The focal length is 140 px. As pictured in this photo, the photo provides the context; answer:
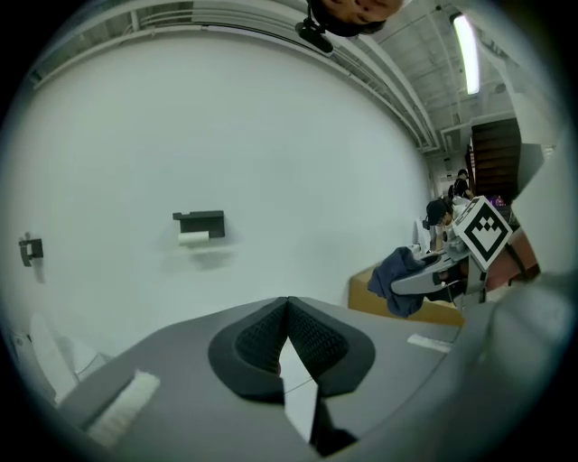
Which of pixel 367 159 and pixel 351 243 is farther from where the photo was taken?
pixel 367 159

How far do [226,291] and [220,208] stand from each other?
0.342 metres

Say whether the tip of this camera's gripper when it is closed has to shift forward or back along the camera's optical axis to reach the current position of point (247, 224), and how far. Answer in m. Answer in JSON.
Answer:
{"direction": "forward", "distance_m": 0.438}

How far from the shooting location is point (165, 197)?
1.319 ft

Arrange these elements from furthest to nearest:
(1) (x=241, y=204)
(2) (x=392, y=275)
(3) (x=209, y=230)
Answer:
(1) (x=241, y=204) → (3) (x=209, y=230) → (2) (x=392, y=275)

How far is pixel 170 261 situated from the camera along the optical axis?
0.416 meters

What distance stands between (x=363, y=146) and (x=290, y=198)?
83.7cm

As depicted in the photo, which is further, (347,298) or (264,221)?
(347,298)

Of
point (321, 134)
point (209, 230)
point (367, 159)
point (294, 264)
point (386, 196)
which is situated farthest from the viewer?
point (386, 196)

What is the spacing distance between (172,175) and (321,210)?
69.8cm

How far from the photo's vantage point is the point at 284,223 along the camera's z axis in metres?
0.620

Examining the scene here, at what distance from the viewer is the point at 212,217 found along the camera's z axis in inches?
18.27

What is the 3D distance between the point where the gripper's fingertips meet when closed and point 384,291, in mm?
163

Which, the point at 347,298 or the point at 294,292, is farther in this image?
the point at 347,298

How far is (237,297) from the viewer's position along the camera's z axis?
0.533 m

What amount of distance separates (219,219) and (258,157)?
1.051 ft

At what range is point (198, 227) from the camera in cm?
45.0

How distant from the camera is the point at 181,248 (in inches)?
17.15

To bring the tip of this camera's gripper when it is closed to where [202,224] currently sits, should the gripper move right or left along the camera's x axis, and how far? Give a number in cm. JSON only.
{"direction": "left", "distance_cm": 32.1}

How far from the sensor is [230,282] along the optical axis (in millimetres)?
520

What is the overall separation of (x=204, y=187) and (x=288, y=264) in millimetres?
493

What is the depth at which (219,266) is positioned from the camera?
19.68 inches

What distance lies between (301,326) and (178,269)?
55.7 centimetres

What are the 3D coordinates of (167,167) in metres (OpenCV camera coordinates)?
(-0.464, -0.244, 0.395)

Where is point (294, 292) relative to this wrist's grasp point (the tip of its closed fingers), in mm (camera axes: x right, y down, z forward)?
(26, 264, 544)

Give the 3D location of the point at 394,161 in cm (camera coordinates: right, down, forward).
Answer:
(118.3, -77.6, 119.7)

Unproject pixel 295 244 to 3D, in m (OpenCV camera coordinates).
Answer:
(0.037, 0.070, 0.648)
